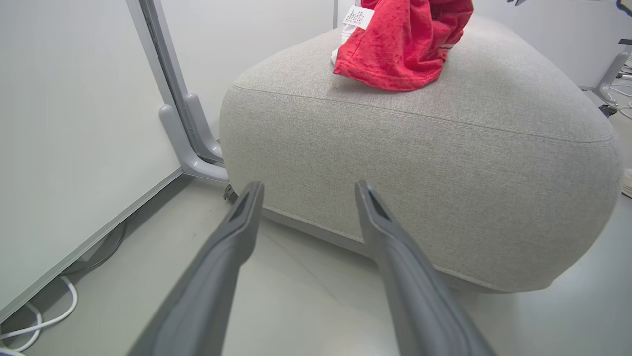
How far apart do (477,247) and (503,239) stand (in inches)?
1.28

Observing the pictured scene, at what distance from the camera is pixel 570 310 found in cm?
39.4

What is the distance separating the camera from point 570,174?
226mm

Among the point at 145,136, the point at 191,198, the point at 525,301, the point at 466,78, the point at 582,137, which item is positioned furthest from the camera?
the point at 191,198

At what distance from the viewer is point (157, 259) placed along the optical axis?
1.652 feet

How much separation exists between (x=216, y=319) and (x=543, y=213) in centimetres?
32.1

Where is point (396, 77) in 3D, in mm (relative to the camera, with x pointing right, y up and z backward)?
(94, 108, -281)

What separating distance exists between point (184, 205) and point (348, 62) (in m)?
0.558

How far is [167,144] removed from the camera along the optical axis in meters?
0.576

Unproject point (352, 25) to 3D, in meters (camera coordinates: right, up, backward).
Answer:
(0.044, 0.174, -0.287)

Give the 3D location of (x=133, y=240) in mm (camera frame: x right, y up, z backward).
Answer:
(-423, -163, -542)

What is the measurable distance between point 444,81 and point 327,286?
1.285 feet

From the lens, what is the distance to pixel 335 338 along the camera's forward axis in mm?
387

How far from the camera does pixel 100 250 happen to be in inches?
20.04

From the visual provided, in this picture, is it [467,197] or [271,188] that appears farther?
[271,188]

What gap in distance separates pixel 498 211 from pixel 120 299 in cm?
63.0

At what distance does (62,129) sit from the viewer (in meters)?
0.383

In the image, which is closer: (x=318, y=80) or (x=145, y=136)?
(x=318, y=80)

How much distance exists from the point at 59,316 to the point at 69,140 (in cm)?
32.3

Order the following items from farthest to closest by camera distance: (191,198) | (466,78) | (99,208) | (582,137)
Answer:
(191,198) → (99,208) → (466,78) → (582,137)

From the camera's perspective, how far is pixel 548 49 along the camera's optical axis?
95.8 centimetres

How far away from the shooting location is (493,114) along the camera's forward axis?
25.3 centimetres

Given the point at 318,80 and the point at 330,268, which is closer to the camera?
the point at 318,80
